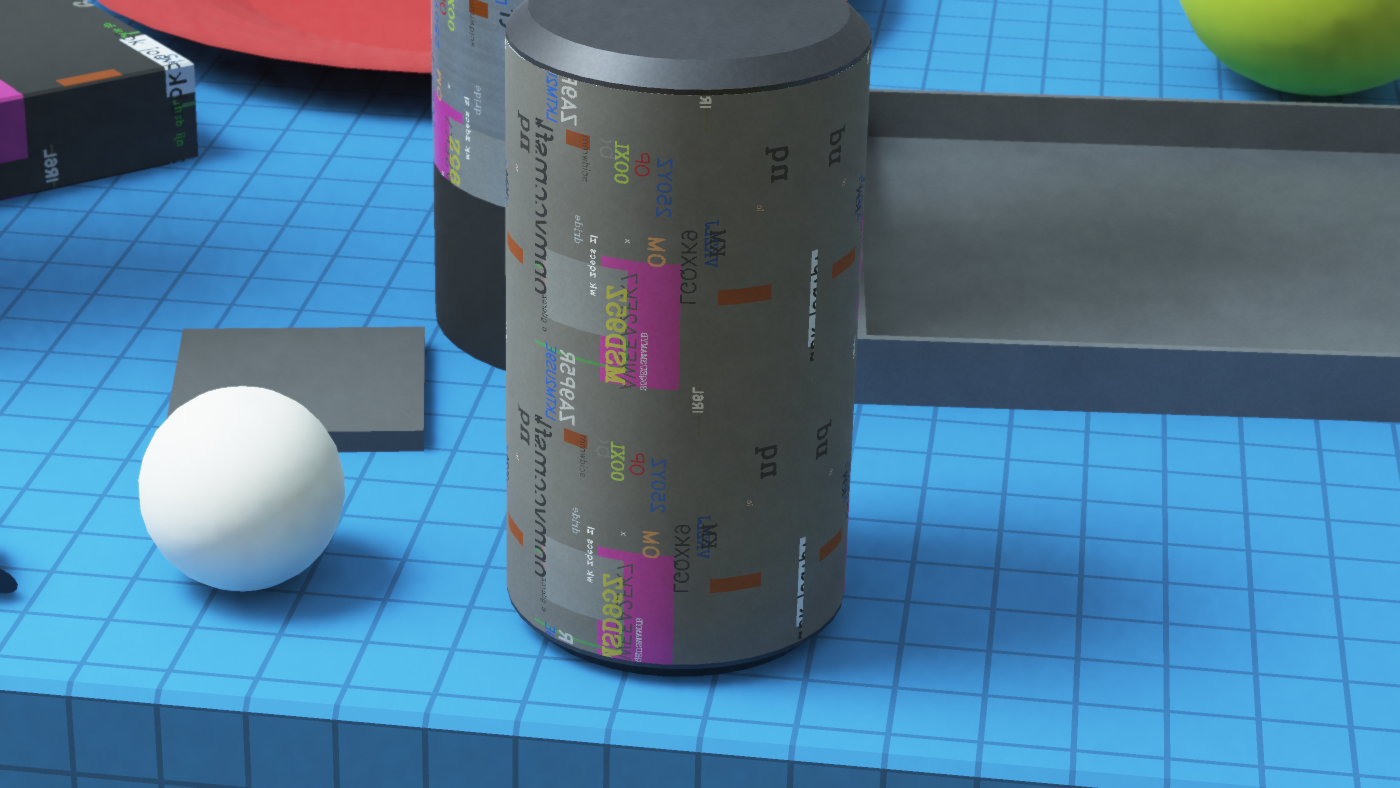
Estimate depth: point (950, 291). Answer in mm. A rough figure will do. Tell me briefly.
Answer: Close to 751 mm.
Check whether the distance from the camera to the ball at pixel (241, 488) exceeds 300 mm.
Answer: yep
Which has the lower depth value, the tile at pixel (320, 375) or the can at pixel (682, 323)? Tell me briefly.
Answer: Pretty sure it's the can.
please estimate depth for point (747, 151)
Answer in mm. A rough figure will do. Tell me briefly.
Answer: About 541 mm.
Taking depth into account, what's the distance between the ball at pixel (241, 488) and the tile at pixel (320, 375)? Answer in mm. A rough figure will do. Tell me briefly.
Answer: That's roughly 106 mm.
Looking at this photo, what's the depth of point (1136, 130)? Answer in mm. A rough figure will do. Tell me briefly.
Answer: Its depth is about 843 mm.
